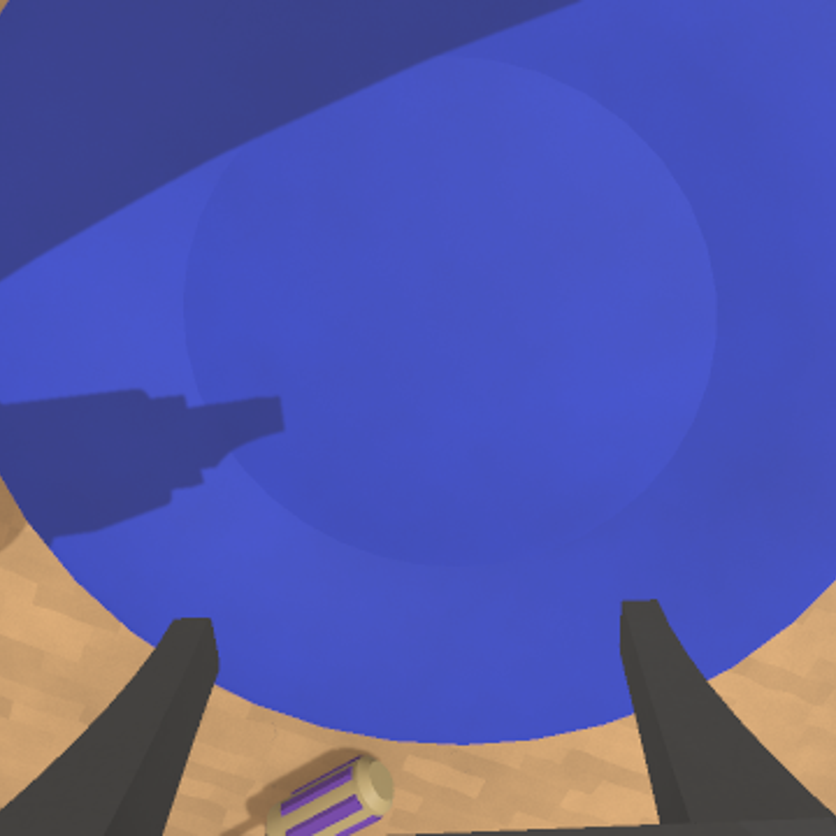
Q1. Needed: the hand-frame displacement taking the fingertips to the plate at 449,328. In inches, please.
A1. right by 0.1 in, up by 0.3 in and forward by 4.6 in

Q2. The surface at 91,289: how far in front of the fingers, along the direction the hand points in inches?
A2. about 4.5 in

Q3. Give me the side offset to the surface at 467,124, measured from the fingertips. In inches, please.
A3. right by 0.3 in

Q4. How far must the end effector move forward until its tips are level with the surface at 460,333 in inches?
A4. about 4.6 in

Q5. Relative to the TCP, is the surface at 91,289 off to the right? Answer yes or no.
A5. no

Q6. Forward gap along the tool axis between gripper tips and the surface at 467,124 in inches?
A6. about 4.6 in

